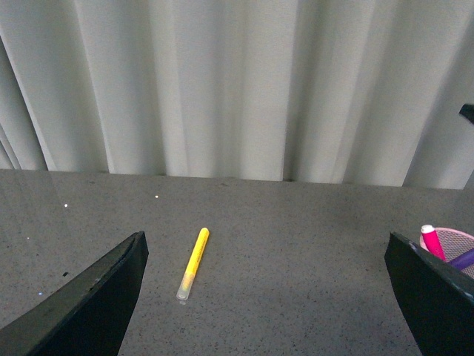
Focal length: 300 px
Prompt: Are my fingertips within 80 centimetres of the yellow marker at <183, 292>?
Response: yes

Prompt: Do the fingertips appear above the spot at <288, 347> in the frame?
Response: Yes.

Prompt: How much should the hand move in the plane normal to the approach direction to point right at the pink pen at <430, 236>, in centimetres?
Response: The sideways and vertical offset from the gripper's axis to the pink pen at <430, 236> is 23.6 centimetres to the right and 17.5 centimetres down.

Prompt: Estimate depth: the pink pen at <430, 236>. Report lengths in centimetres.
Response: From where the picture was taken, the pink pen at <430, 236> is about 36.9 centimetres away.

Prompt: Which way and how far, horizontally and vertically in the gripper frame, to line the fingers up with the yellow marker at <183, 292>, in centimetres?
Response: The alignment correction needed for the yellow marker at <183, 292> in the end effector's frame is 8.1 centimetres to the left and 25.9 centimetres down.

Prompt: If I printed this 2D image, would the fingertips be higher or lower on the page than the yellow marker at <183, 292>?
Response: In the 2D image, the fingertips appear higher than the yellow marker at <183, 292>.

